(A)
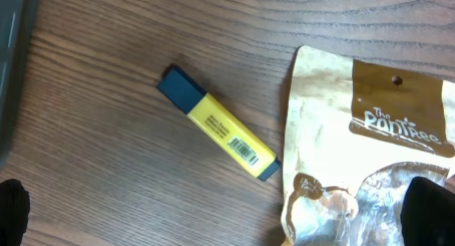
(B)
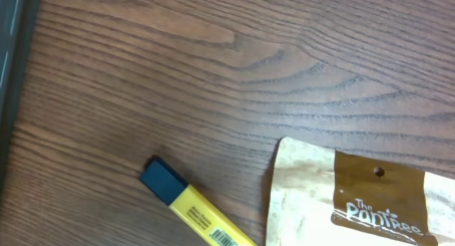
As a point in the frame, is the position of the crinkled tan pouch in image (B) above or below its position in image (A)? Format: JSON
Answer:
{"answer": "below"}
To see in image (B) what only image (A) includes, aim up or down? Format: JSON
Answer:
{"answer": "down"}
